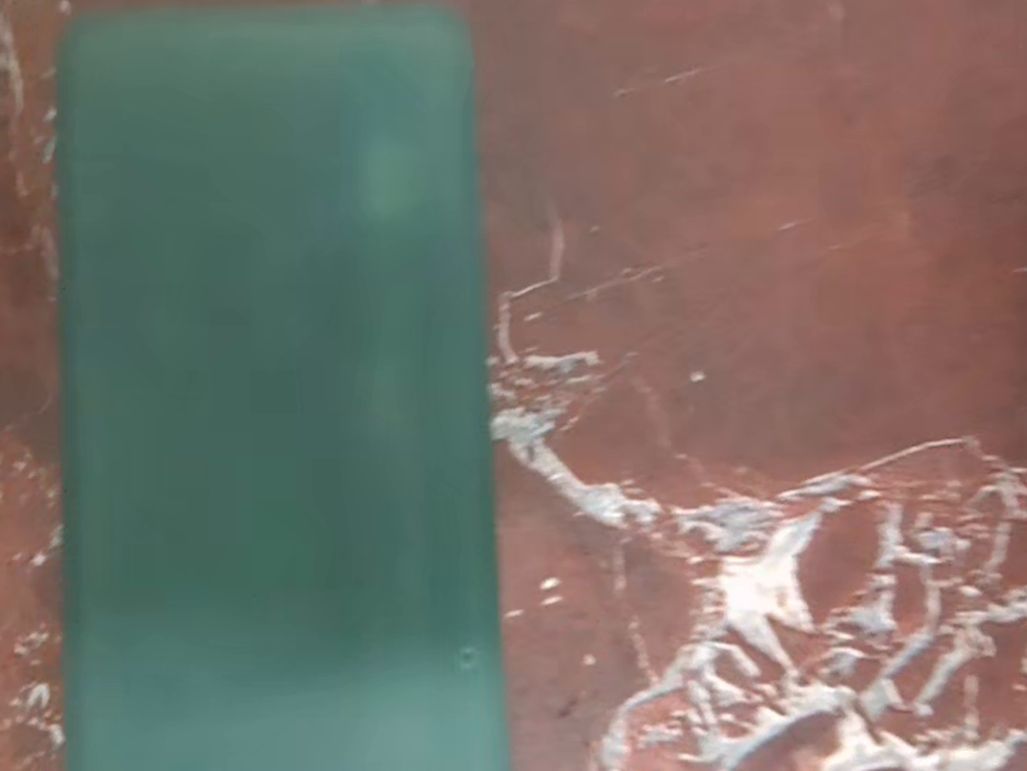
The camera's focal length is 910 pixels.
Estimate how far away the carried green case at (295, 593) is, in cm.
14.0
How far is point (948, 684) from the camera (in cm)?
17.0
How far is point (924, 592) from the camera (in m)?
0.171
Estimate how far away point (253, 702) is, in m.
0.140
